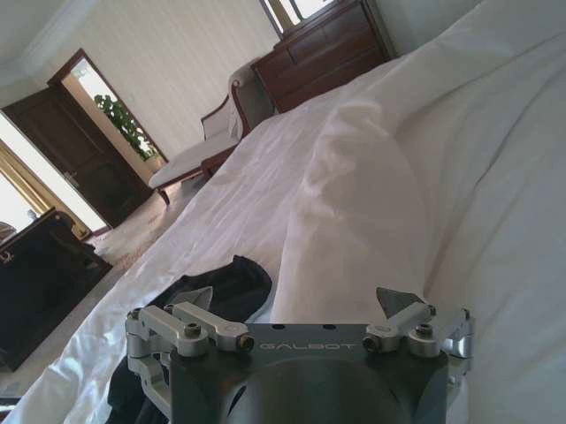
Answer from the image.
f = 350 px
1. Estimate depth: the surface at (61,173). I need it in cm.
Its depth is about 460.6 centimetres.
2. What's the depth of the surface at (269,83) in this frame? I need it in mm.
The camera is 3294 millimetres from the surface at (269,83).
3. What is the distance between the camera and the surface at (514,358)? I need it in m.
Close to 0.271 metres.
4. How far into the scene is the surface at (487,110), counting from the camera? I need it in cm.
Its depth is about 45.7 centimetres.
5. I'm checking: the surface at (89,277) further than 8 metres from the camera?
No
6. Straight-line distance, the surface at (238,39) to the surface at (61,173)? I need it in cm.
Approximately 298.6 centimetres.
